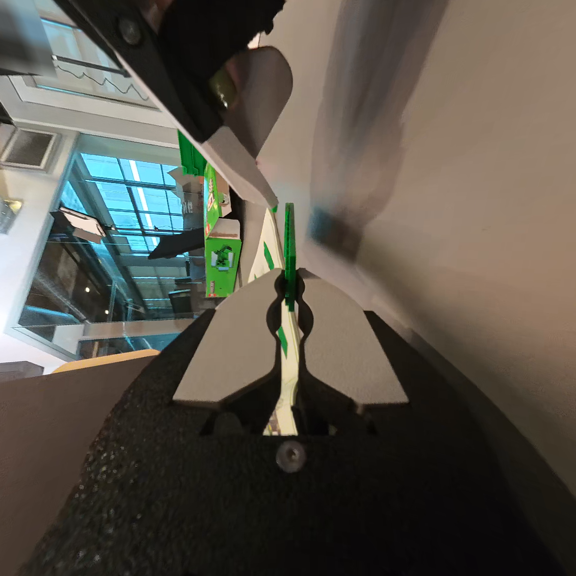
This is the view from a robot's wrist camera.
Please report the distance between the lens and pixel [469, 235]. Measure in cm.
7.9 cm
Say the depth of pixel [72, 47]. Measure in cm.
292.5 cm
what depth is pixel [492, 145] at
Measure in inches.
2.9 in
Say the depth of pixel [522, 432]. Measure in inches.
2.6 in
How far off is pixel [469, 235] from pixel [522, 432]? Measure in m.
0.059 m
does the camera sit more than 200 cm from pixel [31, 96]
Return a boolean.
True
